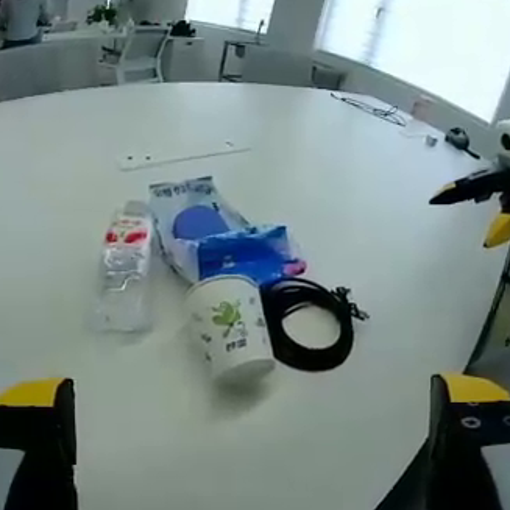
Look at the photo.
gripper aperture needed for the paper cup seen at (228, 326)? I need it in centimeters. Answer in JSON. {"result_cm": 6.2}
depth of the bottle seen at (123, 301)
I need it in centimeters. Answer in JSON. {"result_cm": 28.1}
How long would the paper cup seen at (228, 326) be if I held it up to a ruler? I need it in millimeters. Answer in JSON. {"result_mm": 93}
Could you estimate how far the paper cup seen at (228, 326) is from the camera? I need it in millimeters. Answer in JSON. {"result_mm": 256}
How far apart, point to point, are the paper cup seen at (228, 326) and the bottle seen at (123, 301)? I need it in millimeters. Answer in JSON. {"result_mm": 102}
